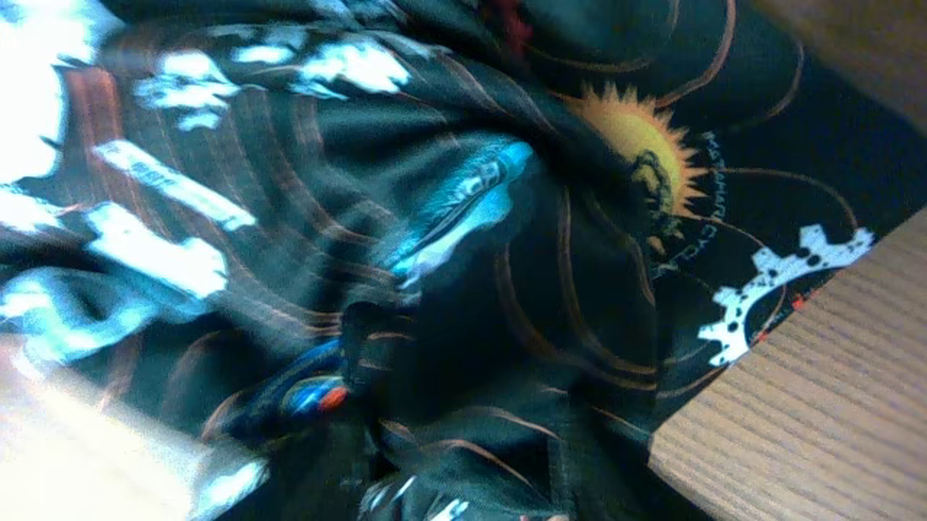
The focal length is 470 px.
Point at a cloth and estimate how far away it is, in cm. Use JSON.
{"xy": [394, 201], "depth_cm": 10.7}
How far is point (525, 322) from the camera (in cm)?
10.0
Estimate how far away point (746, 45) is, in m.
0.095
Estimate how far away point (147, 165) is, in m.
0.115
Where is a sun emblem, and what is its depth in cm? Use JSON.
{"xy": [626, 117], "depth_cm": 10.0}
